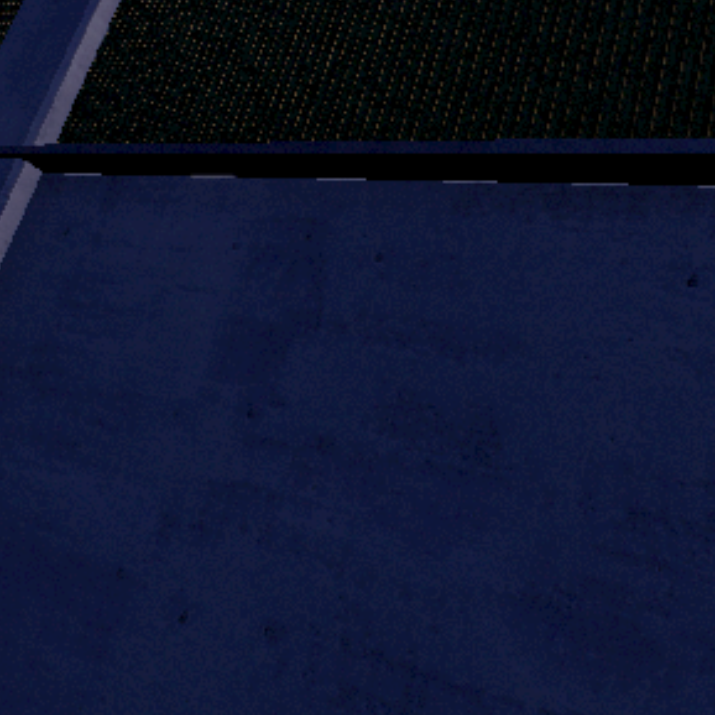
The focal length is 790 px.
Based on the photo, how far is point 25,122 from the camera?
5704mm

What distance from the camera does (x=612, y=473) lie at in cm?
333

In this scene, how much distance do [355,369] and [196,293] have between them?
48.1 inches

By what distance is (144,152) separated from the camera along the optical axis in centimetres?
490

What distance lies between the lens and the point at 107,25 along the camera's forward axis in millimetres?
6048

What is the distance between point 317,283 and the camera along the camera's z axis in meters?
4.29

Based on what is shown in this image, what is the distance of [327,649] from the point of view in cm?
360

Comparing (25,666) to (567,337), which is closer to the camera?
(567,337)

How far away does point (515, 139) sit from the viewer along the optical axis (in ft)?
12.3

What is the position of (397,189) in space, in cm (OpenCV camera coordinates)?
(21, -93, 428)

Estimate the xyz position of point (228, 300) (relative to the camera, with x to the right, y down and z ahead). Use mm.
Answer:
(-749, -342, 4521)

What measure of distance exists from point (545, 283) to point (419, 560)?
54.3 inches

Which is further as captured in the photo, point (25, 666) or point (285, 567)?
point (25, 666)

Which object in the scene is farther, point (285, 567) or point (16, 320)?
point (16, 320)

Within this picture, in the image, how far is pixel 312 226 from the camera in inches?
175

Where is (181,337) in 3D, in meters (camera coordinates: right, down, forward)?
(-1.03, -0.13, 4.58)

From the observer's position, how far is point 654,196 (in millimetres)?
3643

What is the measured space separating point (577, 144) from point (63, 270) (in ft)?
11.3

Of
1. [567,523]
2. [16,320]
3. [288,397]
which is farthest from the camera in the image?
[16,320]

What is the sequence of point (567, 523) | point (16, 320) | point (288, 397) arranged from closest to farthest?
point (567, 523), point (288, 397), point (16, 320)

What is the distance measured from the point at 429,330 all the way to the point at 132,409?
5.99 feet

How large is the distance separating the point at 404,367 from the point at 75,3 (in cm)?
434

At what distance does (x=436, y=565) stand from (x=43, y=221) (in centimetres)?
379
